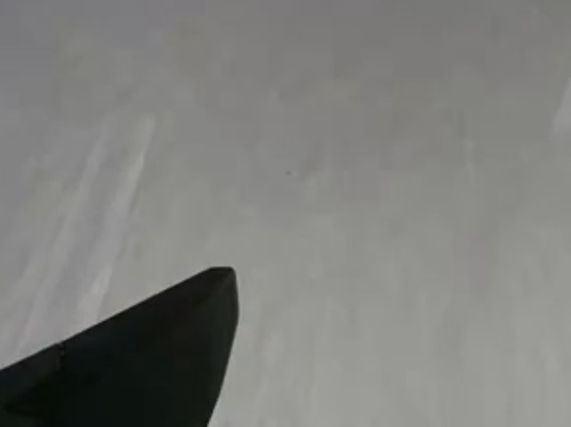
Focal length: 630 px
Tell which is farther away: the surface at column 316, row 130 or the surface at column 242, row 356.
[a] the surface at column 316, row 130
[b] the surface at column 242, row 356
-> a
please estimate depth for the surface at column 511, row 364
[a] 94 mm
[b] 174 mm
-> b
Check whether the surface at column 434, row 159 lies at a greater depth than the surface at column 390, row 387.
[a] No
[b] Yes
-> b
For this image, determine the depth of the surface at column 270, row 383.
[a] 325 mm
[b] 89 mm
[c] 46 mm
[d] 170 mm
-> d
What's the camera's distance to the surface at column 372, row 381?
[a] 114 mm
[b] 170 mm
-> b
